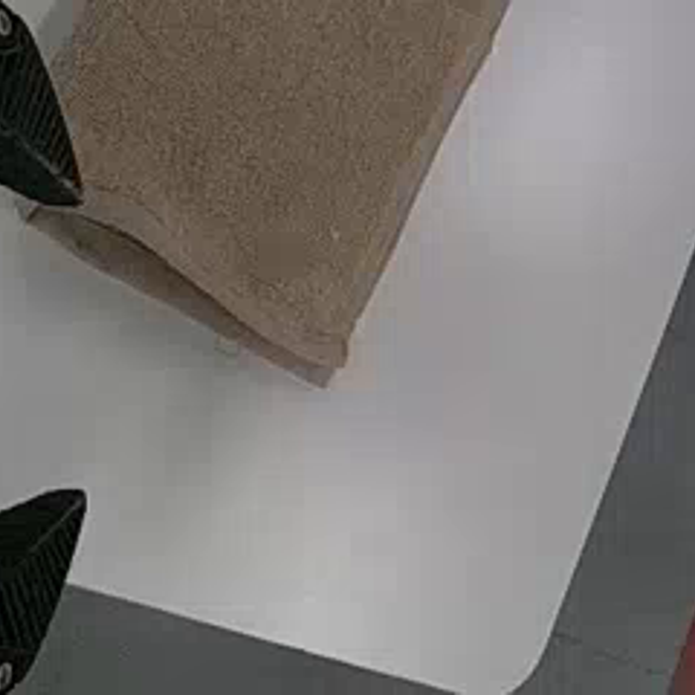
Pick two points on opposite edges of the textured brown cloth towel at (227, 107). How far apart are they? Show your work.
Actual size ≈ 16.9 cm
Edge pixels: (77, 38), (416, 194)
Size in pixels = √((416 - 77)² + (194 - 38)²) = 373 px
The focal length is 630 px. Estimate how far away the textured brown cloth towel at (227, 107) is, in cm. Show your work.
Depth = focal length × actual size / size in pixels = 630 × 16.9 / 373 = 28.5 cm
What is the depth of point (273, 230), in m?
0.291
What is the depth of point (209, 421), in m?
0.287
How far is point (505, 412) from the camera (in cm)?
36.2
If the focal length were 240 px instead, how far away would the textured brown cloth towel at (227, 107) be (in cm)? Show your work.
Depth = focal length × actual size / size in pixels = 240 × 16.9 / 373 = 10.9 cm
